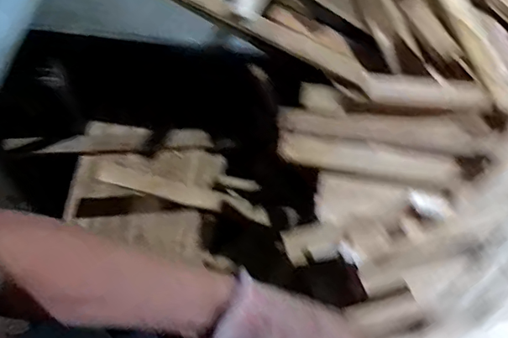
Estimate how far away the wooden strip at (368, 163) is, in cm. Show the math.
Edges: (278, 143), (460, 176)
Actual size ≈ 28.7 cm
Apparent size = √((460 - 278)² + (176 - 143)²) = 185 px
Focal length ≈ 500 px
Distance = focal length · actual size / apparent size = 500 · 28.7 / 185 = 77.6 cm
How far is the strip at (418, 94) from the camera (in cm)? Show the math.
Edges: (362, 88), (490, 99)
Actual size ≈ 21.1 cm
Apparent size = √((490 - 362)² + (99 - 88)²) = 128 px
Distance = focal length · actual size / apparent size = 500 · 21.1 / 128 = 82.4 cm
